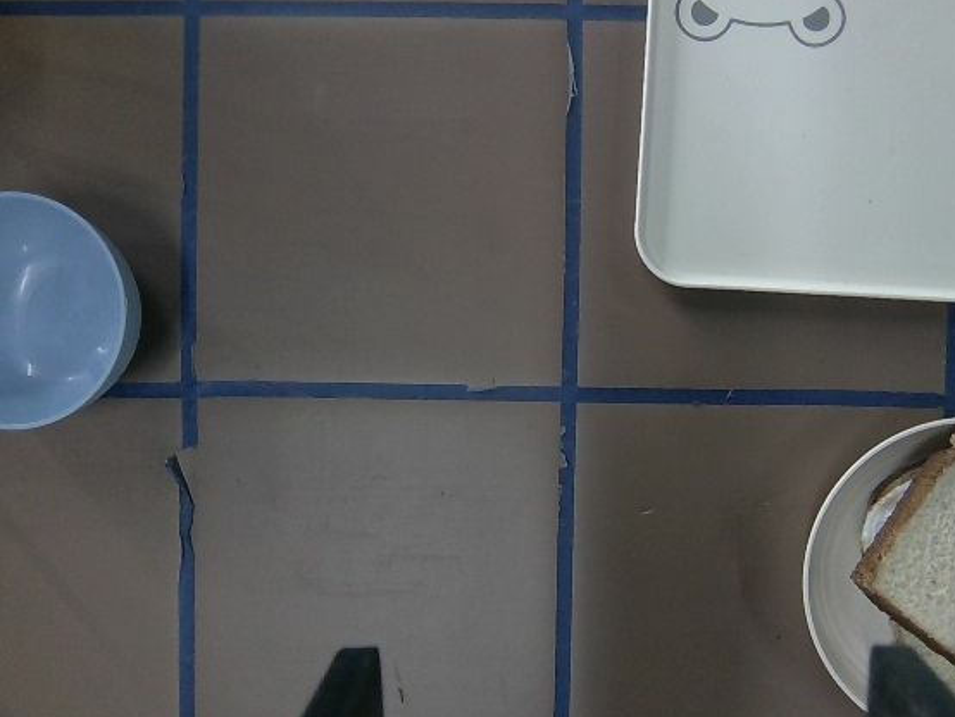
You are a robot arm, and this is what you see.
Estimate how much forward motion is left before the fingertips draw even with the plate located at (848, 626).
Approx. 0.328 m
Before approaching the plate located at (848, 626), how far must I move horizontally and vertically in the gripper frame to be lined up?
Right by 0.168 m; down by 0.134 m
